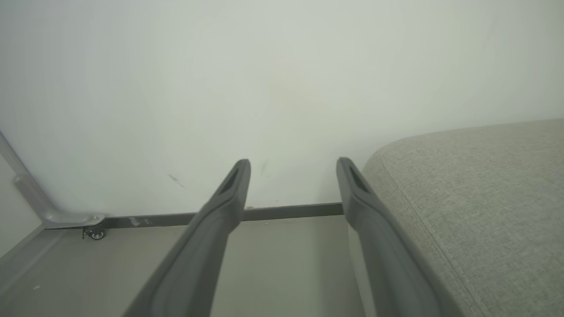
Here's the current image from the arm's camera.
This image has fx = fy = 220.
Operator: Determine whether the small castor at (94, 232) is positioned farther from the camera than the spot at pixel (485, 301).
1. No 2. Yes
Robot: 2. Yes
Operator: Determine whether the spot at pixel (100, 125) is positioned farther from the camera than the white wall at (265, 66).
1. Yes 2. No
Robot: 1. Yes
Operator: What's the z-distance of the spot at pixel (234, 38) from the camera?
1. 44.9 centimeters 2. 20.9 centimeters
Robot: 1. 44.9 centimeters
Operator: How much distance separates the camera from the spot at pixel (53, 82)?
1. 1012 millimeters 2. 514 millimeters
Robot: 2. 514 millimeters
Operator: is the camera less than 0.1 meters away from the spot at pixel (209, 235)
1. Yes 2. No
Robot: 1. Yes
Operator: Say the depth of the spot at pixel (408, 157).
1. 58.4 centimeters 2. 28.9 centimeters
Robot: 2. 28.9 centimeters
